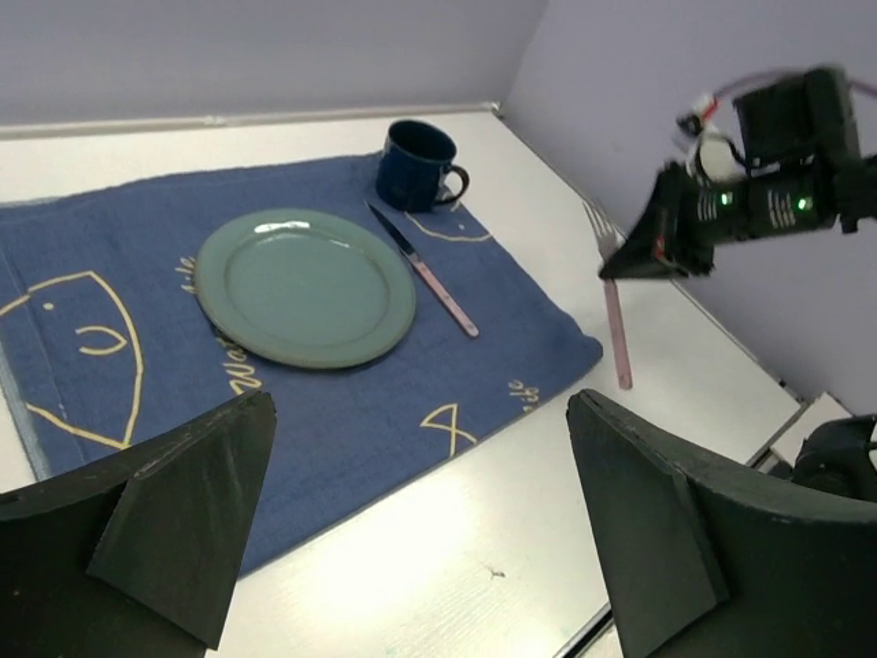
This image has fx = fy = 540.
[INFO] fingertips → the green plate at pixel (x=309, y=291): 16.5 inches
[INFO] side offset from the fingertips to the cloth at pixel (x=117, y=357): 10.1 inches left
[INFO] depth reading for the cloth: 16.9 inches
